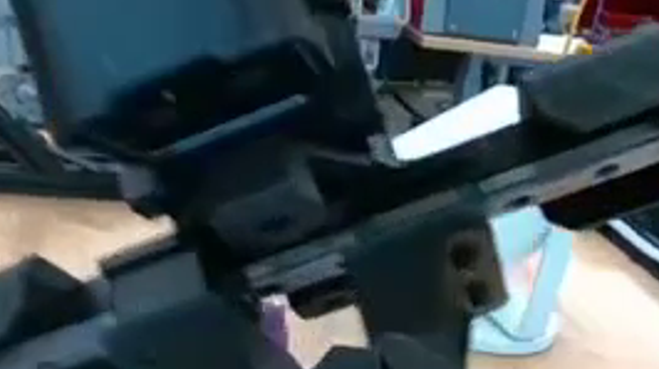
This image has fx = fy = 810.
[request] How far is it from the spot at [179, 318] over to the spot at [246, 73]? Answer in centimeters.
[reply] 5.7 cm
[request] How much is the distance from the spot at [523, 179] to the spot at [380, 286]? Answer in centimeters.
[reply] 3.9 cm
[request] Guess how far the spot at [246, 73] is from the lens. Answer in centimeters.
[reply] 13.7 cm
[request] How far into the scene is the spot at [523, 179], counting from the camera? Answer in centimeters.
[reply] 17.5 cm
